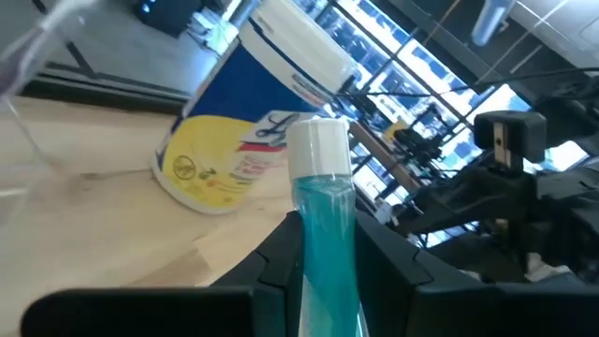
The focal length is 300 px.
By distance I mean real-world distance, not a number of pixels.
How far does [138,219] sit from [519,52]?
475.1 centimetres

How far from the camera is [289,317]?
2.75 inches

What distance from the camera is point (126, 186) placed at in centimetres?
27.7

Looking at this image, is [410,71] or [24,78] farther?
[410,71]

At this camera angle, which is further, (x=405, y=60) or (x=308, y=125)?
(x=405, y=60)

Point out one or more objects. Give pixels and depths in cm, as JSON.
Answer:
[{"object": "tube", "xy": [326, 233], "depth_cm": 9.5}, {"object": "tub", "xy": [253, 122], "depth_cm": 26.9}]

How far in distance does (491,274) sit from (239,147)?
0.239 metres

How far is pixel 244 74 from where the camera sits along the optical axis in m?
0.258

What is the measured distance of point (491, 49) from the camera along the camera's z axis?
12.672ft

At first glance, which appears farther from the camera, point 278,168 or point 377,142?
point 377,142

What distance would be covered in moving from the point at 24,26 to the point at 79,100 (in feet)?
7.393

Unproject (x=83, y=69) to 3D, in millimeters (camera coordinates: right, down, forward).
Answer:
(-1377, -643, 1897)

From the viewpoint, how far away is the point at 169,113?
419 millimetres

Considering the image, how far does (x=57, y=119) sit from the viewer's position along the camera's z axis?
278 millimetres

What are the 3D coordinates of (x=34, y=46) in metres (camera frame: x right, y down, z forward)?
(-0.137, -0.064, 0.154)

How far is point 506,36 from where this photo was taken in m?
3.780

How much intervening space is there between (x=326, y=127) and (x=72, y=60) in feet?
7.896

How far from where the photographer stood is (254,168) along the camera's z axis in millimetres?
303
